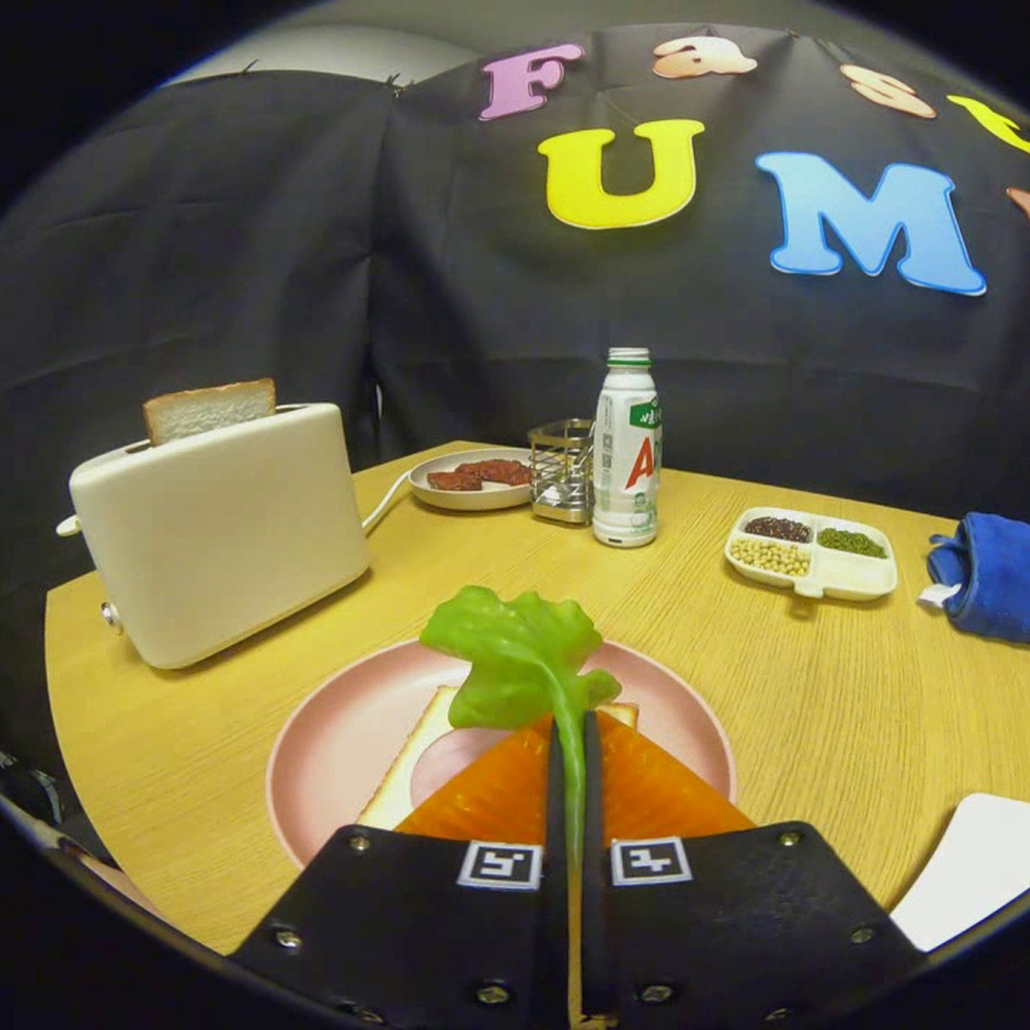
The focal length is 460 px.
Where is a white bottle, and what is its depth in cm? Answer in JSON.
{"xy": [628, 451], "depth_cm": 36.2}
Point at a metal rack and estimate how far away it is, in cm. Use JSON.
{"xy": [562, 468], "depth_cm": 43.4}
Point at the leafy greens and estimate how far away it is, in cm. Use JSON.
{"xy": [514, 658], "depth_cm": 14.7}
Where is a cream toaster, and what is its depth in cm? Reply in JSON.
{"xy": [219, 530], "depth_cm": 21.9}
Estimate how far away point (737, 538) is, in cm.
38.1
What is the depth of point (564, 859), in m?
0.066
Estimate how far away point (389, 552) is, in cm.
38.9
